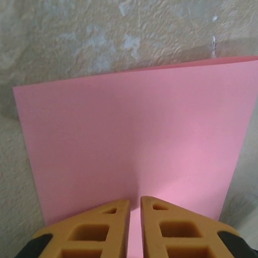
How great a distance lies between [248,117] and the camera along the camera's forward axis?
0.386ft

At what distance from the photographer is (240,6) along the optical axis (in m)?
0.08

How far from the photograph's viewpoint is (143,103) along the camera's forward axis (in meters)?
0.08

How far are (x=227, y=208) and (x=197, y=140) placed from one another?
0.267ft

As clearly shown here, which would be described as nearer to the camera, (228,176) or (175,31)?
(175,31)

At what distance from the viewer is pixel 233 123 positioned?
4.38 inches

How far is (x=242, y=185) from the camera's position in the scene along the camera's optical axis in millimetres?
152

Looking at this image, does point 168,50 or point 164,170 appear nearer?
point 168,50

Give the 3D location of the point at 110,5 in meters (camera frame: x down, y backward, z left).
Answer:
(-0.032, -0.057, 0.005)

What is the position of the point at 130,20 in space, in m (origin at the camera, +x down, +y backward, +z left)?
(-0.030, -0.061, 0.000)

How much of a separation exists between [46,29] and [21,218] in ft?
0.18

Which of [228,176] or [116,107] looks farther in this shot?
[228,176]

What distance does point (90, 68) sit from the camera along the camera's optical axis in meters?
0.06

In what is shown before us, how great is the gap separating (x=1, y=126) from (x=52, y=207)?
0.03 m

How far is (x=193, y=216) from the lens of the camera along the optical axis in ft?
0.24

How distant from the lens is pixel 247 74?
0.10 meters

